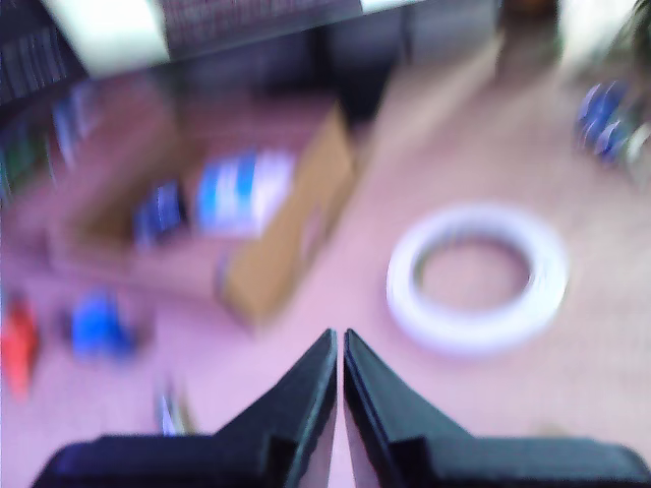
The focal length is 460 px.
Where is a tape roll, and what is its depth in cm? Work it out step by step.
Position in the image: (444, 329)
Opposite edges: (387, 280), (567, 280)
Size in pixels = 567 - 387 = 180 px
Actual size ≈ 11.6 cm
Depth = focal length · actual size / size in pixels = 460 · 11.6 / 180 = 29.6 cm
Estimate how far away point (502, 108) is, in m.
0.441
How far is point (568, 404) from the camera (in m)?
0.250
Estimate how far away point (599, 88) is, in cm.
41.7
